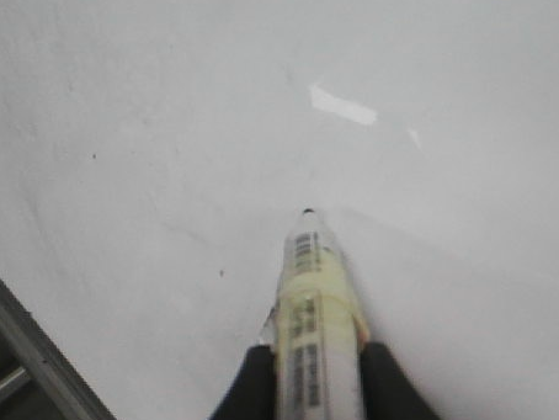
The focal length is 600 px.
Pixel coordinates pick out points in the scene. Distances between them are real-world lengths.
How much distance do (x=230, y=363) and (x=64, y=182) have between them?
0.111 m

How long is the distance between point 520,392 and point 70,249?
185 millimetres

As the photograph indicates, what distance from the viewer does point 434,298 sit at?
0.512 ft

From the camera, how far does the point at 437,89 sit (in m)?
0.155

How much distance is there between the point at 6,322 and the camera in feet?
0.935

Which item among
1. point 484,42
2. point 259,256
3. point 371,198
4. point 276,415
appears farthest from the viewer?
point 259,256

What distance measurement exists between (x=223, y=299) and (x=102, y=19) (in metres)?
0.119

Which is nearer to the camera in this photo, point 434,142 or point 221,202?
point 434,142

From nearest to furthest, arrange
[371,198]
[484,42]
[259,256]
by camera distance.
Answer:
[484,42] → [371,198] → [259,256]

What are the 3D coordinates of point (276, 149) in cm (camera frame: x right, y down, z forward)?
(-0.1, -1.9, 18.8)

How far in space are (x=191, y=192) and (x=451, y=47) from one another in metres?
0.100

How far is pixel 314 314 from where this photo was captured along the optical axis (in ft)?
0.347

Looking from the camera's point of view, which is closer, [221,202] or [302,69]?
[302,69]

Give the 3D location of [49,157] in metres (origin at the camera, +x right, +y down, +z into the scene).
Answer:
(-0.096, -0.022, 0.263)

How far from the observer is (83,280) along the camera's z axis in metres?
0.250

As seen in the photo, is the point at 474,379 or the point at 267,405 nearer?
the point at 267,405

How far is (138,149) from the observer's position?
22.7cm

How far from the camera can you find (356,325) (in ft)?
0.395

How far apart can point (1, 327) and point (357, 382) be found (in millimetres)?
237

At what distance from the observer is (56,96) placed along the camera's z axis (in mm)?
260

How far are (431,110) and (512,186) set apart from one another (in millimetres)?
29

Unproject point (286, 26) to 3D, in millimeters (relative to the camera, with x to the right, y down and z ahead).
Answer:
(2, -55, 185)

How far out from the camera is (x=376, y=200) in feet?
0.546
